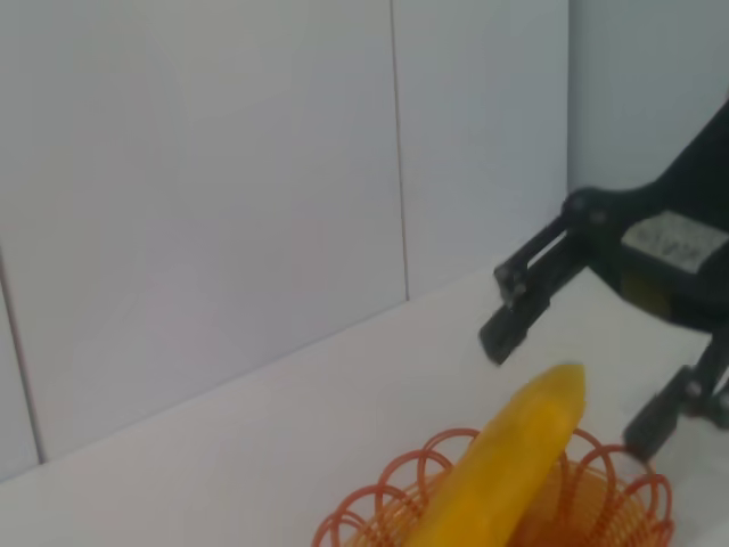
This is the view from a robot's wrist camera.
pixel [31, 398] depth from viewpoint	44 cm.
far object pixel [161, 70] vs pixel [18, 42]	Pixel [161, 70].
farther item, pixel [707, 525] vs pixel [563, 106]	Pixel [563, 106].
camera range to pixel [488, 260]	82 cm.
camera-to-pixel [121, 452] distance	46 cm.
